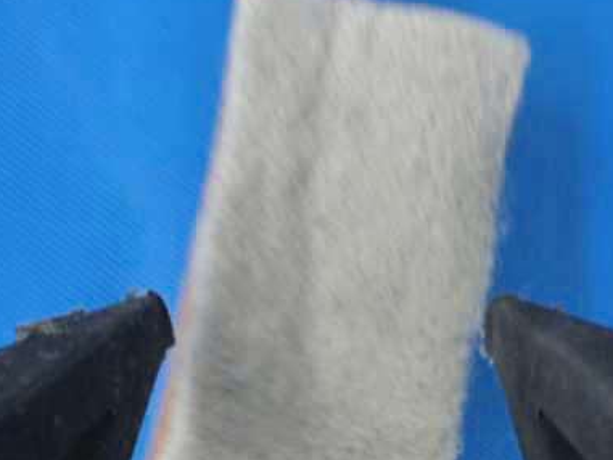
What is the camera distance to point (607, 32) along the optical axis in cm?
22.9

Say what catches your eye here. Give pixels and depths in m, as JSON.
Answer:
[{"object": "sponge", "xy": [335, 291], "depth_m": 0.192}]

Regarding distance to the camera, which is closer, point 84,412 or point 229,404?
point 84,412

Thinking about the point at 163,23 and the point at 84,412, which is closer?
the point at 84,412

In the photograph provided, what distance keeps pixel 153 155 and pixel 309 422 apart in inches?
2.74

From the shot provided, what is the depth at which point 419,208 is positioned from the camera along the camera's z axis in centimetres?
19.5

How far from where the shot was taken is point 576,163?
223 mm

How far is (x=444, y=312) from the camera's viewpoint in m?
0.19

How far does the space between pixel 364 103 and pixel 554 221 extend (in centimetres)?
5.2

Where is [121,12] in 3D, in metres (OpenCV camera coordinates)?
(-0.040, -0.047, 0.228)

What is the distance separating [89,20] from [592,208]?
11.5 centimetres

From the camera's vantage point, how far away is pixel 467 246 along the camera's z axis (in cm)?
19.4

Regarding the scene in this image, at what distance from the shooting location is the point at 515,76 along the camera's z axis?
201 mm

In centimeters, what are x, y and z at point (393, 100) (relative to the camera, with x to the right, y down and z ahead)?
(1.6, -2.4, 19.8)

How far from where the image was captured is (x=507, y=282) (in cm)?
21.8

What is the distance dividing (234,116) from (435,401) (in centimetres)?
6.4

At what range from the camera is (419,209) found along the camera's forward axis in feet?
0.64
